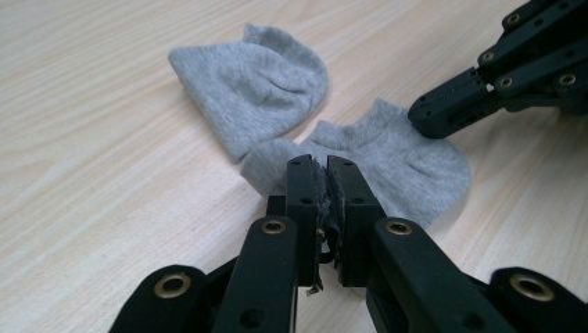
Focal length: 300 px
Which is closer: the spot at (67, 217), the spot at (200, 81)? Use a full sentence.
Depth-wise, of the spot at (67, 217) and the spot at (200, 81), the nearer is the spot at (67, 217).

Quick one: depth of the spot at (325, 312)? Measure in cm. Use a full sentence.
Judging by eye, the spot at (325, 312) is 12.6 cm from the camera.

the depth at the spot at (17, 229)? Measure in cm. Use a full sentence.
Looking through the camera, the spot at (17, 229) is about 14.0 cm away.

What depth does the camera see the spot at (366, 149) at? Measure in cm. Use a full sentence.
Relative to the camera, the spot at (366, 149) sits at a depth of 17.2 cm.

